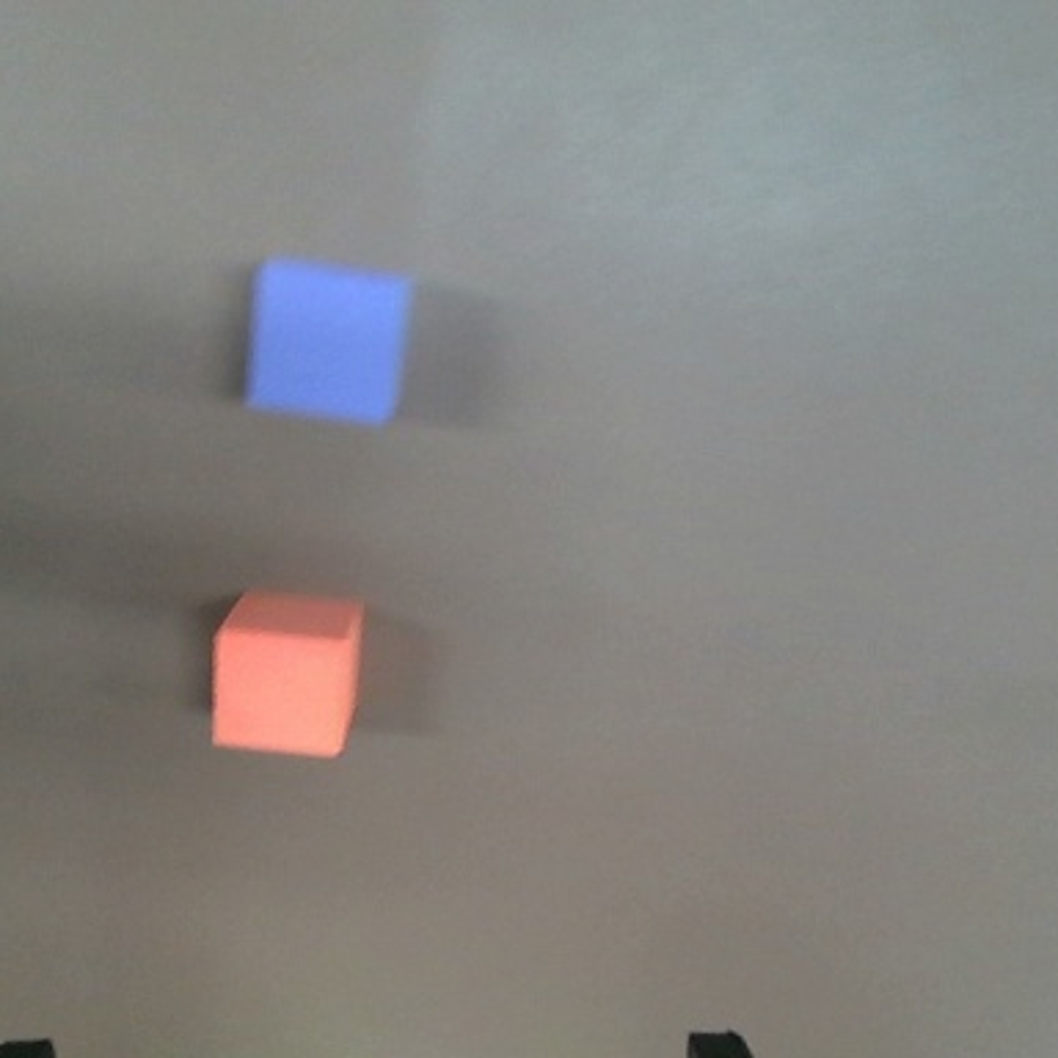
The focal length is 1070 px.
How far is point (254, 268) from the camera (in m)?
0.504
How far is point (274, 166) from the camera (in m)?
0.487
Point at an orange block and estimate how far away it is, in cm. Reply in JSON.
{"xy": [287, 648], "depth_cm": 50.9}
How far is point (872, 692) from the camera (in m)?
0.568
